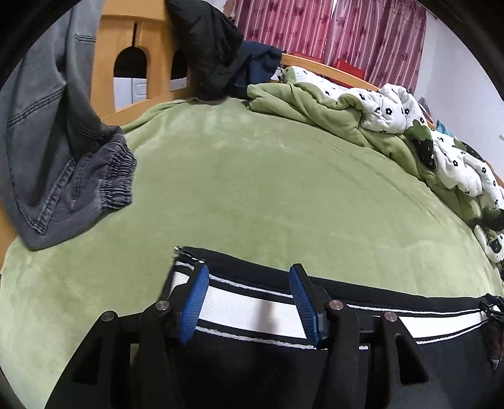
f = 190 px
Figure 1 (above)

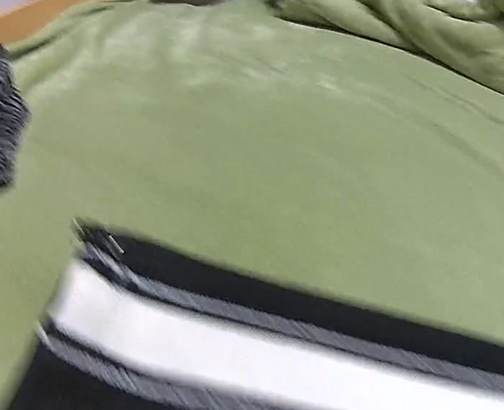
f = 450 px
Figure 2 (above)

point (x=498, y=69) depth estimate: 61 cm
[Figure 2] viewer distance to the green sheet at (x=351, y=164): 34 cm
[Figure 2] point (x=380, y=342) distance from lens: 18 cm
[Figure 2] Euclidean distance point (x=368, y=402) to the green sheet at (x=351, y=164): 21 cm
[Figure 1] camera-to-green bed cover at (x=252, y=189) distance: 28 cm
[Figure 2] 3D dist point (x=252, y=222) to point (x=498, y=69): 55 cm
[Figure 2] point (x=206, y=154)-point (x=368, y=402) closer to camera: Point (x=368, y=402)
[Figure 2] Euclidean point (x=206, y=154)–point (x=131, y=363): 19 cm
